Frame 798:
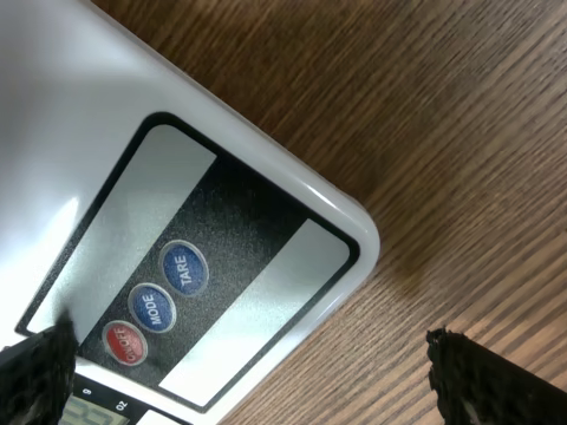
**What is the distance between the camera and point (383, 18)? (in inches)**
3.4 in

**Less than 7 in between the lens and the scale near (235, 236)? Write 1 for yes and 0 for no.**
1

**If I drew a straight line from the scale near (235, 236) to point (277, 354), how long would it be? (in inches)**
1.5 in

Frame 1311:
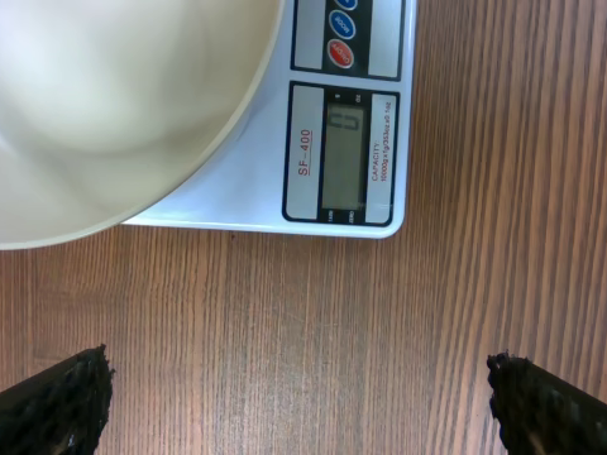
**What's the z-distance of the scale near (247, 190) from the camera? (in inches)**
7.9 in

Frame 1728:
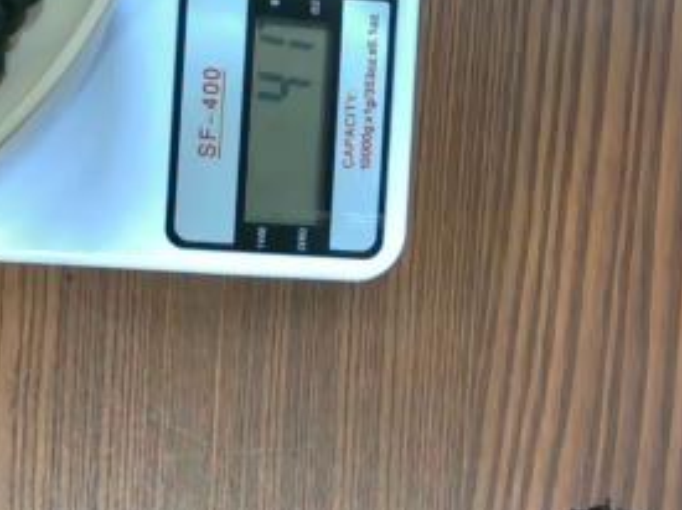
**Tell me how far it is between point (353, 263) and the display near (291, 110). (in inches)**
1.7 in

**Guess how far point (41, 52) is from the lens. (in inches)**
6.5 in

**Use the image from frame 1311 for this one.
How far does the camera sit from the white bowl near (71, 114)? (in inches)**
7.1 in

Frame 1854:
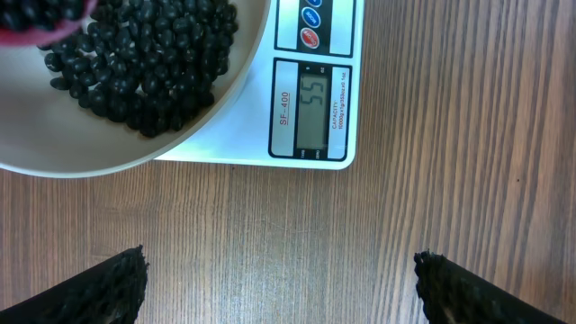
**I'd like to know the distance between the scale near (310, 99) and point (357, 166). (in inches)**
2.5 in

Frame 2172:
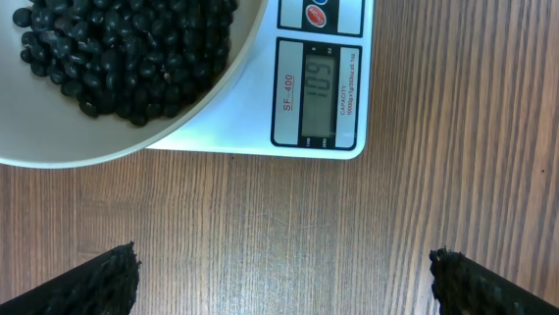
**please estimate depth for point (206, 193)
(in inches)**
8.8 in

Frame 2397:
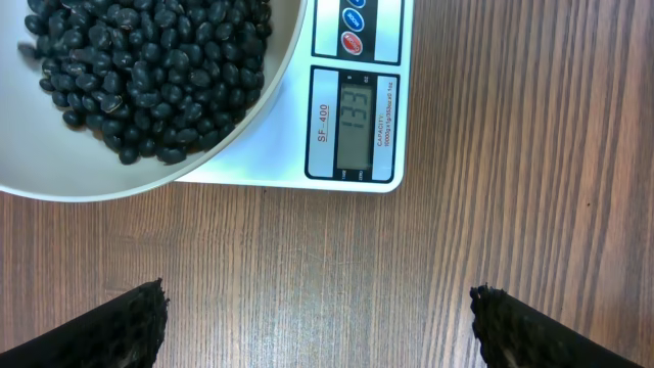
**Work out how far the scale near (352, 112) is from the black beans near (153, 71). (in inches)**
4.3 in

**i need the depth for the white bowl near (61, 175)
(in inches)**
5.4 in

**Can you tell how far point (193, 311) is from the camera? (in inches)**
8.7 in

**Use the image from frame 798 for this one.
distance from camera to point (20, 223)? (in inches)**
3.1 in

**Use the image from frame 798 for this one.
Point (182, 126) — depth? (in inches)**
2.9 in

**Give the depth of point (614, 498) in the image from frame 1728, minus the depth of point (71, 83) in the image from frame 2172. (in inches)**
2.6 in

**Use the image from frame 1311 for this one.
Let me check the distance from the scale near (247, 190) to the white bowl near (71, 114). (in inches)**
3.3 in

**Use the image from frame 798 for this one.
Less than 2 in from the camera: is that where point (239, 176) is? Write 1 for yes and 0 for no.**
0

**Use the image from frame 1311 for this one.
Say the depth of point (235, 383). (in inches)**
8.8 in

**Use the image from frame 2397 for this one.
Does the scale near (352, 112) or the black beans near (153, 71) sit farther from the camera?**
the scale

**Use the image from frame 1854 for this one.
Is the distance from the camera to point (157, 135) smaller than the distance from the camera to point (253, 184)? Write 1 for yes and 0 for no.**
1

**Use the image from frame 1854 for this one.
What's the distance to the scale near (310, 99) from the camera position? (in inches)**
7.9 in

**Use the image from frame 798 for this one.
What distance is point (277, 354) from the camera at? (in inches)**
4.0 in

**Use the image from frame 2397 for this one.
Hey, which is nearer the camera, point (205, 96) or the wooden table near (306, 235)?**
point (205, 96)

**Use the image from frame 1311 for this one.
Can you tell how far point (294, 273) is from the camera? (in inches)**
8.8 in

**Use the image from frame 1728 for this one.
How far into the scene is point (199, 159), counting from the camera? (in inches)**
7.7 in

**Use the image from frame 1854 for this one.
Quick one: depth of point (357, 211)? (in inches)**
8.8 in

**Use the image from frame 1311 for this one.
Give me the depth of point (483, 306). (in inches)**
8.8 in

